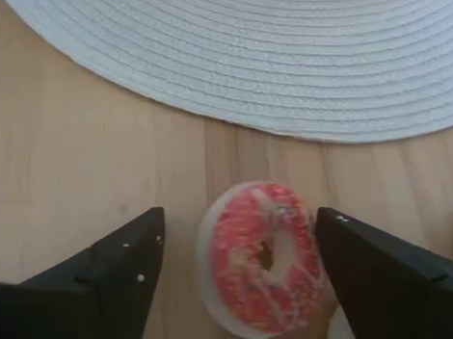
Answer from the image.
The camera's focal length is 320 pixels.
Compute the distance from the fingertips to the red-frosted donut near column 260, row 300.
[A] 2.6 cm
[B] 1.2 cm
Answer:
A
